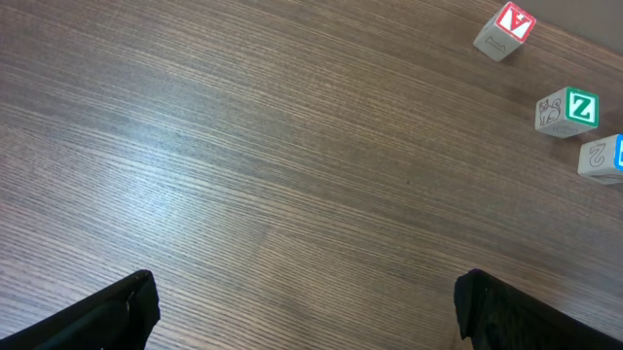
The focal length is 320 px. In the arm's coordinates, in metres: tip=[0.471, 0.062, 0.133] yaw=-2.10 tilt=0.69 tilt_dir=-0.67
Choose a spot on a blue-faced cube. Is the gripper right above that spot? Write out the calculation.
Blue-faced cube: pixel (600, 165)
Where the gripper would land: (288, 263)
Error right in the image ≈ 0.255 m
Error up in the image ≈ 0.079 m
Image right, in the arm's axes = (cos(yaw), sin(yaw)) = (cos(-2.10), sin(-2.10)) = (-0.505, -0.863)
Image up, in the arm's axes = (-sin(yaw), cos(yaw)) = (0.863, -0.505)
Move = error right × image right + error up × image up = 0.255 × (-0.505, -0.863) + 0.079 × (0.863, -0.505) = (-0.061, -0.260) m
Target = tip + move = (0.471, 0.062) + (-0.061, -0.260) = (0.410, -0.198) m
Length of the move = √((-0.061)² + (-0.260)²) = 0.267 m
Lined up (within 0.02 m)? 0.267 ≥ 0.02, so no
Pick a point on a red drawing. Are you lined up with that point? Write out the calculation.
Red drawing: pixel (516, 20)
Where the gripper would land: (288, 263)
Error right in the image ≈ 0.186 m
Error up in the image ≈ 0.199 m
Image right, in the arm's axes = (cos(yaw), sin(yaw)) = (cos(-2.10), sin(-2.10)) = (-0.505, -0.863)
Image up, in the arm's axes = (-sin(yaw), cos(yaw)) = (0.863, -0.505)
Move = error right × image right + error up × image up = 0.186 × (-0.505, -0.863) + 0.199 × (0.863, -0.505) = (0.078, -0.261) m
Target = tip + move = (0.471, 0.062) + (0.078, -0.261) = (0.549, -0.199) m
Length of the move = √(0.078² + (-0.261)²) = 0.272 m
Lined up (within 0.02 m)? 0.272 ≥ 0.02, so no
